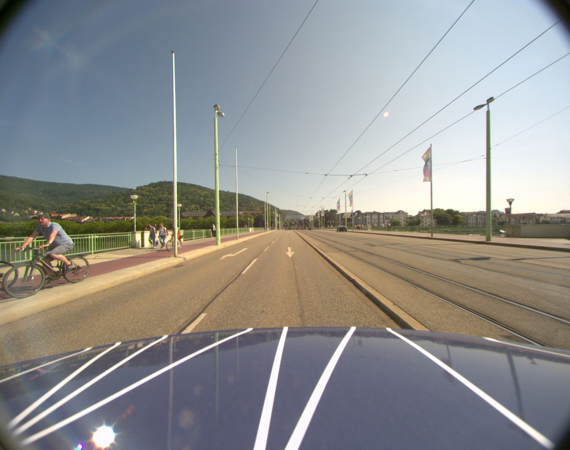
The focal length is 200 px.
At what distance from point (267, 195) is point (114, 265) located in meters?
46.8

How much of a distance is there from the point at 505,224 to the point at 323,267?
70.5ft

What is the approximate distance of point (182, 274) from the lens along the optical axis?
739 cm

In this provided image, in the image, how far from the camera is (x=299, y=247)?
14890 millimetres

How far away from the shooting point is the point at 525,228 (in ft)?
55.4

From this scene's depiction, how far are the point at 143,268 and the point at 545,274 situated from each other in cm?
1308

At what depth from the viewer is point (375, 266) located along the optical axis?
720 centimetres

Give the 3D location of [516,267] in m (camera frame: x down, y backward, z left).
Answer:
(1.34, -6.70, -7.73)

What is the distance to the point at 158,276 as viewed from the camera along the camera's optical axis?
23.7 ft

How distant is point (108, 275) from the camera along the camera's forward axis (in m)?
6.64

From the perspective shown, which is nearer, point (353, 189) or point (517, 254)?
point (517, 254)

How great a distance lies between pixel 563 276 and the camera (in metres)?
5.49

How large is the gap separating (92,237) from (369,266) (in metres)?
13.4

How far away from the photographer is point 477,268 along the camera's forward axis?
6.77 m

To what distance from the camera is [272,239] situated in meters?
24.4

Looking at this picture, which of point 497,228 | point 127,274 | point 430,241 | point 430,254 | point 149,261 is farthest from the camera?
point 497,228

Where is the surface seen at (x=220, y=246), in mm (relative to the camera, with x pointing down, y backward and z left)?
(1488, -15706, 5112)

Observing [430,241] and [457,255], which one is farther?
[430,241]

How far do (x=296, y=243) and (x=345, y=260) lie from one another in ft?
30.0

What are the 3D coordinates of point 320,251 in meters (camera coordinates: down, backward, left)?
(1.38, -11.59, -2.01)

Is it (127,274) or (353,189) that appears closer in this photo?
(127,274)

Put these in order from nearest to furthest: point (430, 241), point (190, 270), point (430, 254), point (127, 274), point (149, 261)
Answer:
point (127, 274) → point (190, 270) → point (149, 261) → point (430, 254) → point (430, 241)

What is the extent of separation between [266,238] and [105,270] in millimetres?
18582
